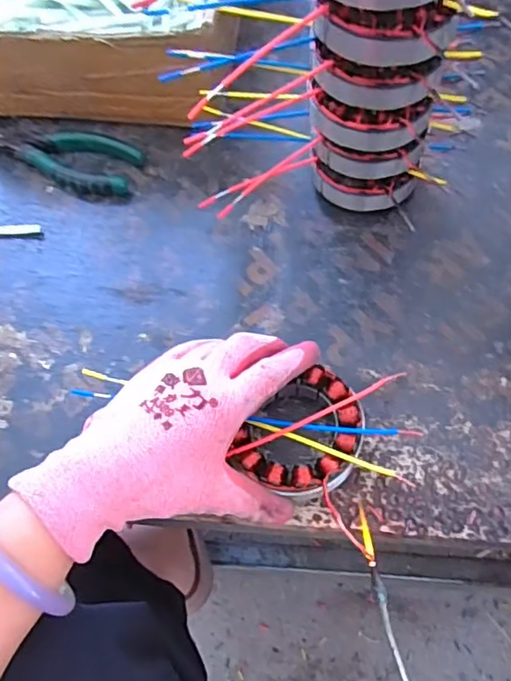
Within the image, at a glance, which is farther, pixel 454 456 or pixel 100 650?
pixel 454 456

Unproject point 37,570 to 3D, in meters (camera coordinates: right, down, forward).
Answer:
(-0.101, 0.108, 0.273)

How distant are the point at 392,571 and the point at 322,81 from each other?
58.9 cm

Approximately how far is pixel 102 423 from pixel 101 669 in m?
0.134

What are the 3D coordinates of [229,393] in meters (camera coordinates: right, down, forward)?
(-0.013, 0.029, 0.314)

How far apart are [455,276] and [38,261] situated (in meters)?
0.317

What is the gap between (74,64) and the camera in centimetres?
47.2

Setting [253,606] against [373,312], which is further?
[253,606]

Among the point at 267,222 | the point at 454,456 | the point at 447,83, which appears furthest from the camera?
the point at 447,83

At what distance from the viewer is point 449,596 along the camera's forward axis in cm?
81.3

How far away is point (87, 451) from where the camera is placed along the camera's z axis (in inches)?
11.61

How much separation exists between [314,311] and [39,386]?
0.201 m

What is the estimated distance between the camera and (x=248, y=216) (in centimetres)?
47.1

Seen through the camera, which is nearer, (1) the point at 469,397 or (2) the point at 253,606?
(1) the point at 469,397

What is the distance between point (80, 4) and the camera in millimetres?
467

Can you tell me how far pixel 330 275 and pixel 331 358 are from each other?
0.228ft

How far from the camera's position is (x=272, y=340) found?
360 mm

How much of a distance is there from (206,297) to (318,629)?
0.597 m

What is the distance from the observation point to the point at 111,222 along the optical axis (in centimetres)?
47.5

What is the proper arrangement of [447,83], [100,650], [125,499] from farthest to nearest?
1. [447,83]
2. [100,650]
3. [125,499]

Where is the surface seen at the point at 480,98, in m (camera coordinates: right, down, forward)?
(0.206, -0.218, 0.522)

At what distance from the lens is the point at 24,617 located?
276 mm

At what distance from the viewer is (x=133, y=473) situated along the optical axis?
0.947ft
